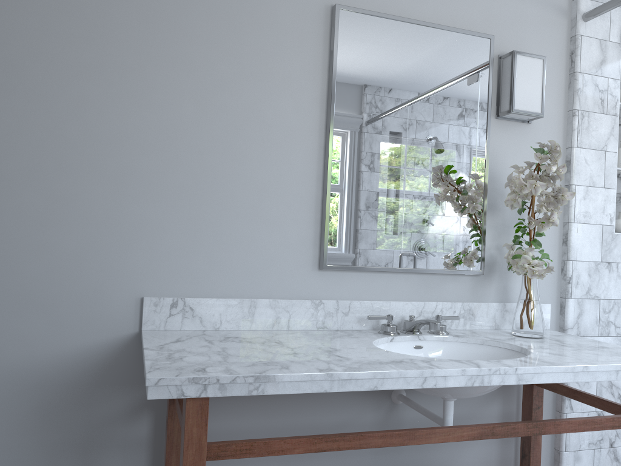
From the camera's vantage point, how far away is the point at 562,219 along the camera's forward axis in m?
2.33

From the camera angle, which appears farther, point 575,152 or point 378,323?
point 575,152

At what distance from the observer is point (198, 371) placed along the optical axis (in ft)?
4.12

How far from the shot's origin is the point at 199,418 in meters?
1.25

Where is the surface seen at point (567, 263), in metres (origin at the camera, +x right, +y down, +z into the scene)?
(1.10, 0.13, 2.30)

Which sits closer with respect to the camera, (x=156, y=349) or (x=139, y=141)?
(x=156, y=349)

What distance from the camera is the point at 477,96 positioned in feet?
7.11

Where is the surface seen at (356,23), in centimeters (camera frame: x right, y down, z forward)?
(17, -78, 201)

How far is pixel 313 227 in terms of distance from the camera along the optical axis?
197cm

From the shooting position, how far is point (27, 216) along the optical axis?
5.51ft

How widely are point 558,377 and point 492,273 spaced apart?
0.73 metres

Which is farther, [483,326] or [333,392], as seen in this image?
[483,326]

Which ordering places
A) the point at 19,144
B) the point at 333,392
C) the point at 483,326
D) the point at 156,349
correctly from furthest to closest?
the point at 483,326, the point at 333,392, the point at 19,144, the point at 156,349

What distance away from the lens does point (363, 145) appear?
201cm

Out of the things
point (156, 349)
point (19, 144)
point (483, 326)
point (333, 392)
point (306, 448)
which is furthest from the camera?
point (483, 326)

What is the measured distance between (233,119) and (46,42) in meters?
0.63

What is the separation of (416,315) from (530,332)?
42 cm

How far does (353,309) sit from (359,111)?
2.42ft

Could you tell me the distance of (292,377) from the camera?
4.21 feet

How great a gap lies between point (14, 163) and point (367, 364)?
1.24m

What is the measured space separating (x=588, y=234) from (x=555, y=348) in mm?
3596

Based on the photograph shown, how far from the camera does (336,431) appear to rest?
1998 mm

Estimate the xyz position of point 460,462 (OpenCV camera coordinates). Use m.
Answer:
(0.60, 0.92, 2.16)
